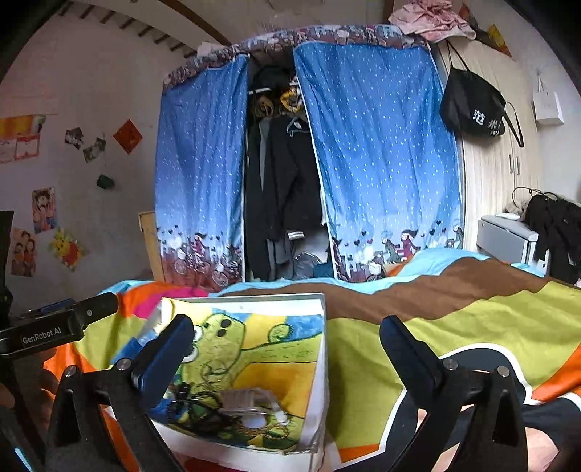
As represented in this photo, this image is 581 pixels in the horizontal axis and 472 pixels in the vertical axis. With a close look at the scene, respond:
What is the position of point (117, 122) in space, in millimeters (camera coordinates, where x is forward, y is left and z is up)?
(1598, 1858, 1439)

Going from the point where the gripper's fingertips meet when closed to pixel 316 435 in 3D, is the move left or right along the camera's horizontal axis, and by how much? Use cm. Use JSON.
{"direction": "right", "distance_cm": 3.1}

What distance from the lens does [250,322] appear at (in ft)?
1.23

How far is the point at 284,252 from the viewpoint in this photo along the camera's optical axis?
118.9cm

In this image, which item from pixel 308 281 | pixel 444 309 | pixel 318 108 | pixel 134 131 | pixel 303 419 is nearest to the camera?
pixel 303 419

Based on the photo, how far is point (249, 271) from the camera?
1.17 meters

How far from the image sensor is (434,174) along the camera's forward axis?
737 mm

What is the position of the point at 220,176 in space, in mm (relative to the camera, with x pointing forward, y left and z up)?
(1010, 320, 371)

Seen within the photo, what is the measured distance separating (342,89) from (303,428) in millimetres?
1124

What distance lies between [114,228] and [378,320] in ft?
7.92

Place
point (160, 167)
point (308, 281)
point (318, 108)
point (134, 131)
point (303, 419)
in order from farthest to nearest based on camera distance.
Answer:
point (134, 131), point (160, 167), point (318, 108), point (308, 281), point (303, 419)

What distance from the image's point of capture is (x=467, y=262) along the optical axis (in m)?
0.41

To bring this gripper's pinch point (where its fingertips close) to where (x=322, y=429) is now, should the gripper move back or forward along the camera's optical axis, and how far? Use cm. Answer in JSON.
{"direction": "forward", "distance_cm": 5.5}

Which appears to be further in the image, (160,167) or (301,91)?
(160,167)

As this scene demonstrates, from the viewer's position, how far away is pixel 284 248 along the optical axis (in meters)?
1.18

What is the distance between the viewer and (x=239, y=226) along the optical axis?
1.08 metres

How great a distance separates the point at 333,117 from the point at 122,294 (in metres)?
1.09

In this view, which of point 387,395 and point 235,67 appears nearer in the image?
point 387,395

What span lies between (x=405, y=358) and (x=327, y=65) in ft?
3.68

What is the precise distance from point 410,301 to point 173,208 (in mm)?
1250

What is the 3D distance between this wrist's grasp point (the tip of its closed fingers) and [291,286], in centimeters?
37.5

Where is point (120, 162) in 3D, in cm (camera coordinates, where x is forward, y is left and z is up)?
(175.7, 178.7, 96.8)

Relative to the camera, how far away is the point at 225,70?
85.9 centimetres

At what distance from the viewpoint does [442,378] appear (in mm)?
56

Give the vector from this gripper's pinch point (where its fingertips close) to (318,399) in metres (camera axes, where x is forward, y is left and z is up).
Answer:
(0.099, -0.037, -0.142)

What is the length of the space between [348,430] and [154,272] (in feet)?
5.91

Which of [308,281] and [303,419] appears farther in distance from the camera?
[308,281]
